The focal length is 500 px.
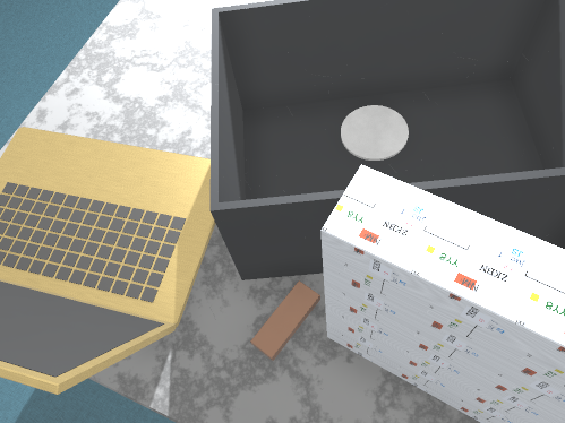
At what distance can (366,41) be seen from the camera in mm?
611

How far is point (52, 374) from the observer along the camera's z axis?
0.369m

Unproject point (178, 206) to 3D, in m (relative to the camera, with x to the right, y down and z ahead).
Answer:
(-0.132, -0.006, 0.629)

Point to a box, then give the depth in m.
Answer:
[506, 318], 0.280 m

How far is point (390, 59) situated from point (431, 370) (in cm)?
38.7

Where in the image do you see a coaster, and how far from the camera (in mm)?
[374,132], 661 mm

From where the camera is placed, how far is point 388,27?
0.596 m

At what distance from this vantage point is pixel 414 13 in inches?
22.82

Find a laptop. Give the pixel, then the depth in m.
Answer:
(46, 264), 0.606 m

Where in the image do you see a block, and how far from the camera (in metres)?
[285, 320], 0.543 metres

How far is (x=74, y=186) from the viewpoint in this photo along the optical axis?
66.0cm

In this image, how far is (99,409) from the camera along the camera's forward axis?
1384 millimetres

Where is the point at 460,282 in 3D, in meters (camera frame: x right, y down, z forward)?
(0.102, 0.041, 0.292)

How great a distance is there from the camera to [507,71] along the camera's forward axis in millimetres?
674

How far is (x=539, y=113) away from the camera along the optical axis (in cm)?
61.4
